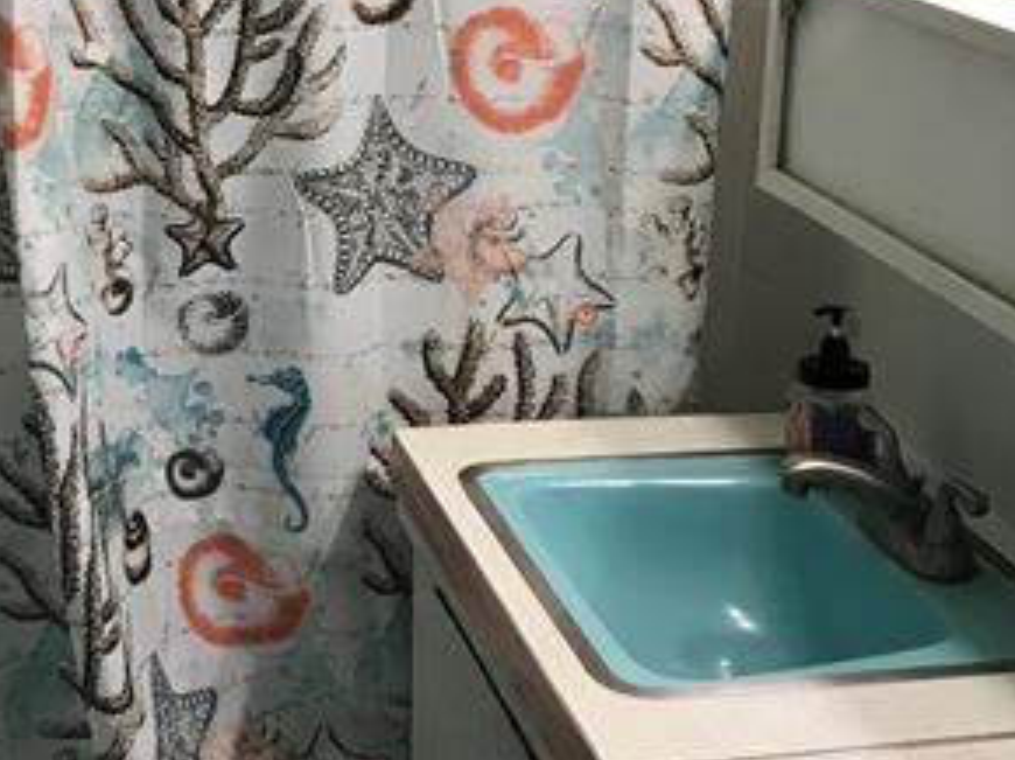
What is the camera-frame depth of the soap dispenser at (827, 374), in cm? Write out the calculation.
Edges: (840, 304), (825, 457)
Physical size across the line of sight: about 15.2 cm
Apparent size = sqrt((840 - 825)^2 + (457 - 304)^2) = 154 px
Focal length: about 2170 px
Depth = focal length * physical size / apparent size = 2170 * 15.2 / 154 = 214.2 cm
